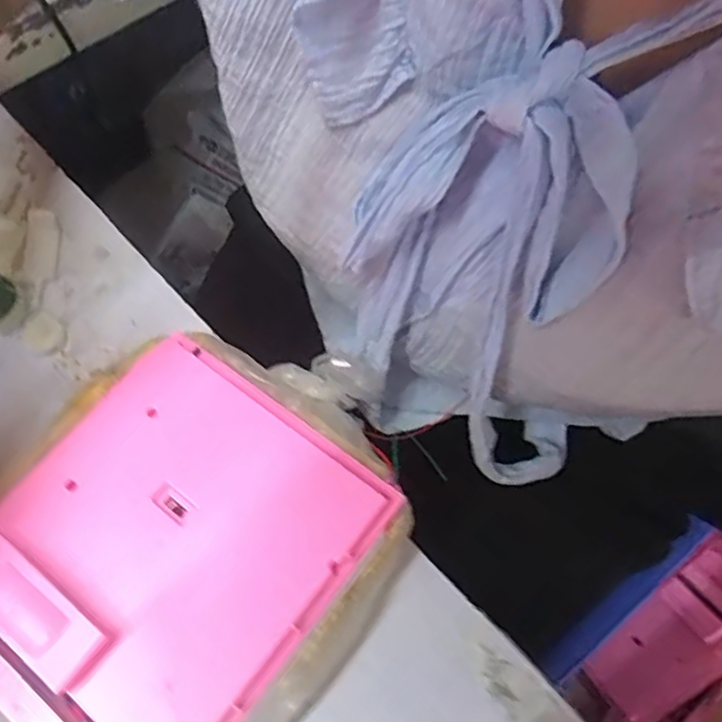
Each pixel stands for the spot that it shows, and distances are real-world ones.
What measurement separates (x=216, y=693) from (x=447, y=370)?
183 millimetres

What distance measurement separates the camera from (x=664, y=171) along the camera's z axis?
22.2cm

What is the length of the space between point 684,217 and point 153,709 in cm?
23.9

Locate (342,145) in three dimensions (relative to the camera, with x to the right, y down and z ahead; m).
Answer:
(-0.010, -0.086, 0.267)

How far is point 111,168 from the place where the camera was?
95.8cm

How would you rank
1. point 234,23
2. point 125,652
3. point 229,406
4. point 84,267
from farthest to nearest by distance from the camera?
point 84,267 → point 229,406 → point 234,23 → point 125,652

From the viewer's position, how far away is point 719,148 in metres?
0.21

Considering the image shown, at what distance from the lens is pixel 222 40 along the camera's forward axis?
25.7 centimetres

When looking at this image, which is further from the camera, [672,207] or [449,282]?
[449,282]

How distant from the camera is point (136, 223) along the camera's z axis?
841 mm

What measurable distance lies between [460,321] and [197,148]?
2.186ft

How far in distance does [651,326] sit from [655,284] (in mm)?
18

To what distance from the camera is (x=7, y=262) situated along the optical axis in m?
0.35

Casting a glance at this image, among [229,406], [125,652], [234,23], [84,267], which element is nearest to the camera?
[125,652]

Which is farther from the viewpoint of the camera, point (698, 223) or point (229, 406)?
point (229, 406)

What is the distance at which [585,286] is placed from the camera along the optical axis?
253mm

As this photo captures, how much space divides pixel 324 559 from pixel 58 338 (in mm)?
196

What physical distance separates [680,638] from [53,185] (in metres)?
0.72

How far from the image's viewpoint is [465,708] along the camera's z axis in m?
0.29

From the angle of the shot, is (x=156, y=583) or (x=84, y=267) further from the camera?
(x=84, y=267)

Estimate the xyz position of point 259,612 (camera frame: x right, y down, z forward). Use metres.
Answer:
(-0.039, 0.094, 0.238)

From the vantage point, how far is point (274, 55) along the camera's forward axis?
25.8cm

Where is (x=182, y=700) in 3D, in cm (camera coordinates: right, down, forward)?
(-6.3, 12.0, 21.9)
